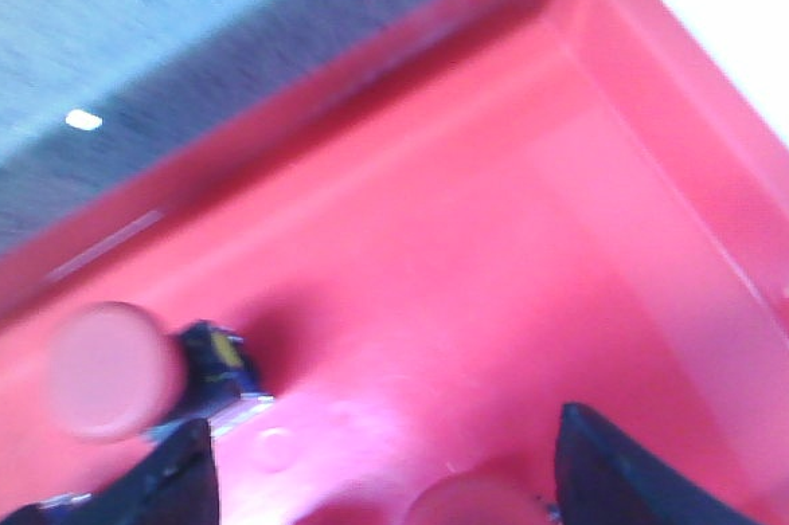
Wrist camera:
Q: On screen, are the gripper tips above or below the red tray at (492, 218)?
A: Below.
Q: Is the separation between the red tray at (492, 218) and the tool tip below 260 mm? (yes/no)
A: Yes.
